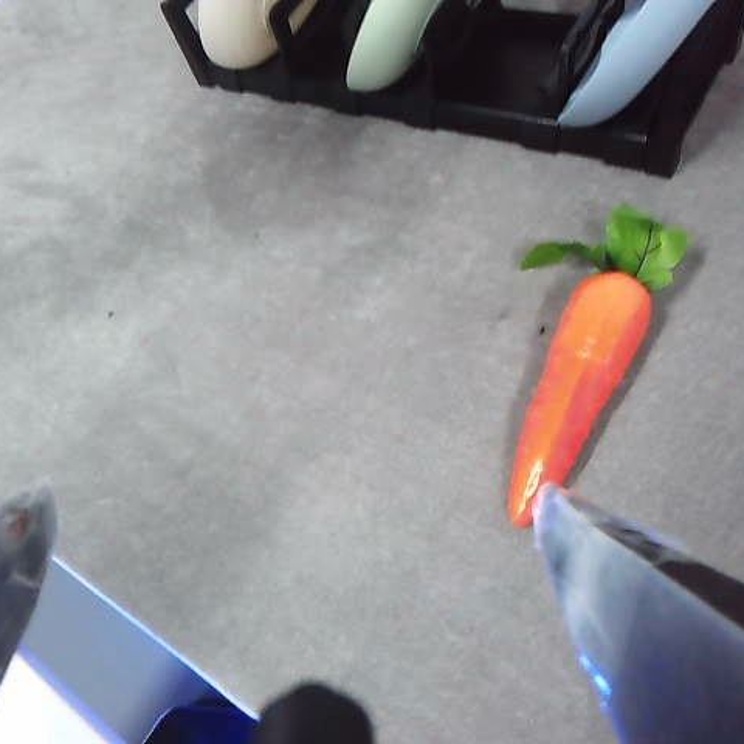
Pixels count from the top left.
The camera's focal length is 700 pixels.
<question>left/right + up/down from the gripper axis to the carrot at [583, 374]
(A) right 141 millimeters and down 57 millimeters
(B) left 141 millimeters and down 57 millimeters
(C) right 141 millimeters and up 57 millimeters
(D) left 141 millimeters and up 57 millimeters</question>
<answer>A</answer>
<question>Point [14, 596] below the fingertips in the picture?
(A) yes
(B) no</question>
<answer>A</answer>
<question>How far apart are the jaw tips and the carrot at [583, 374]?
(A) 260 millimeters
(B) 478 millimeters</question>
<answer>A</answer>
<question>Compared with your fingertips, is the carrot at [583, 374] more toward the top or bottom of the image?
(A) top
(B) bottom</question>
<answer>A</answer>
